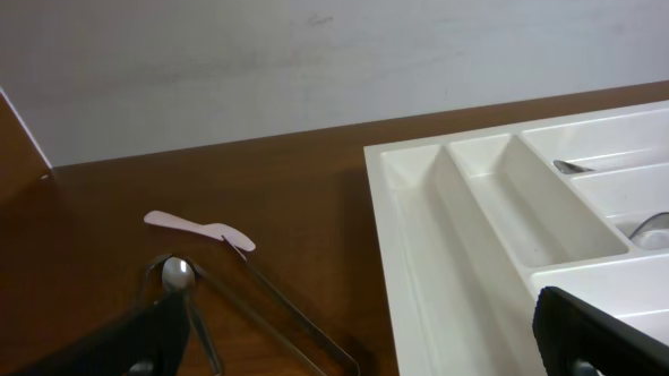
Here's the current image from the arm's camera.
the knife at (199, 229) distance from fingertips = 38.1 centimetres.
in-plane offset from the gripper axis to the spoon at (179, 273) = Left by 17.2 centimetres, down by 15.8 centimetres.
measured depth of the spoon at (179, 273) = 34.2 centimetres.
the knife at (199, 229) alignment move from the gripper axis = Left by 19.0 centimetres, down by 16.7 centimetres.
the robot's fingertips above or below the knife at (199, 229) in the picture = Below.
